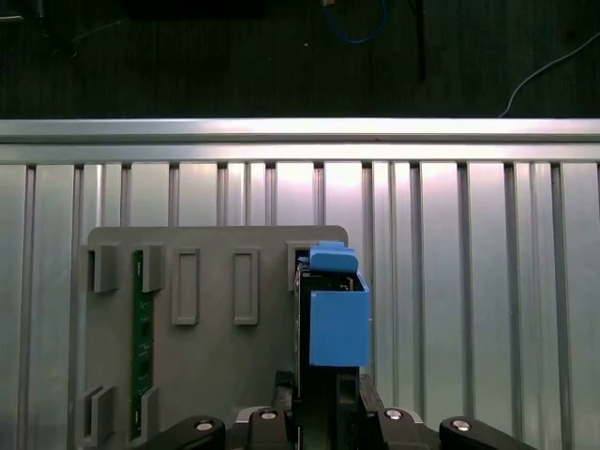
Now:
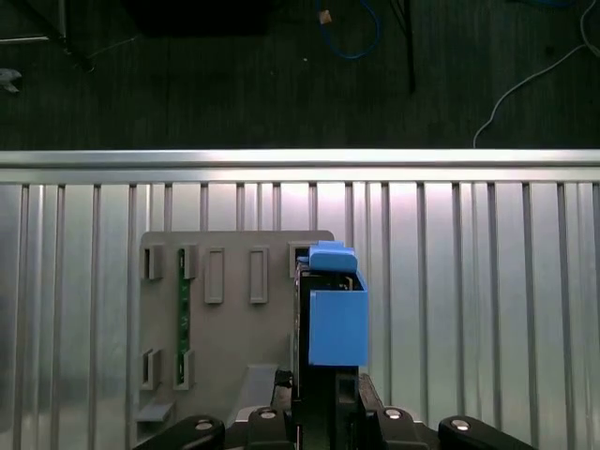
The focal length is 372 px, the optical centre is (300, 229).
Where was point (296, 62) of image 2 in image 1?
[296, 47]
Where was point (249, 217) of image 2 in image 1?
[234, 207]
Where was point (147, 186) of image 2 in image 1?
[98, 167]
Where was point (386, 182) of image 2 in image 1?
[417, 161]
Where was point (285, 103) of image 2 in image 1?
[284, 92]
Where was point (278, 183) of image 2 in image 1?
[273, 162]
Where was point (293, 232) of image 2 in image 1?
[293, 228]
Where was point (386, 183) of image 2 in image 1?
[417, 163]
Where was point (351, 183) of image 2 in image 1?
[369, 163]
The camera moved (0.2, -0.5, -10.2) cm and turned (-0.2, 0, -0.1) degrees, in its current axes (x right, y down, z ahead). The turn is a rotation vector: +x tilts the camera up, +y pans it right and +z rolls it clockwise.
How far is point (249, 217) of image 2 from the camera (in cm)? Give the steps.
Same point in image 1: (234, 207)
Lens distortion: small
Corrected for the turn = (234, 207) rotated by (0.2, 0, 0.1) degrees = (234, 206)
Parallax in x = 234 - 249 = -15 px
Pixels from centre = 234 - 300 = -66 px
Depth = (focal length × move right - pixels from centre × move ahead) / parallax = (372 × 0.2 - (-66) × (-10.2)) / (-15) = (74.4 - 673.2) / (-15) = -598.8 / (-15) = 39.9 cm
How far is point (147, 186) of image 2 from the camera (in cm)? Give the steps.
Same point in image 1: (98, 167)
Lens distortion: small
Corrected for the turn = (98, 167) rotated by (0.2, 0, 0.1) degrees = (98, 165)
Parallax in x = 98 - 147 = -49 px
Pixels from centre = 98 - 300 = -202 px
Depth = (focal length × move right - pixels from centre × move ahead) / parallax = (372 × 0.2 - (-202) × (-10.2)) / (-49) = (74.4 - 2060.4) / (-49) = -1986 / (-49) = 40.5 cm
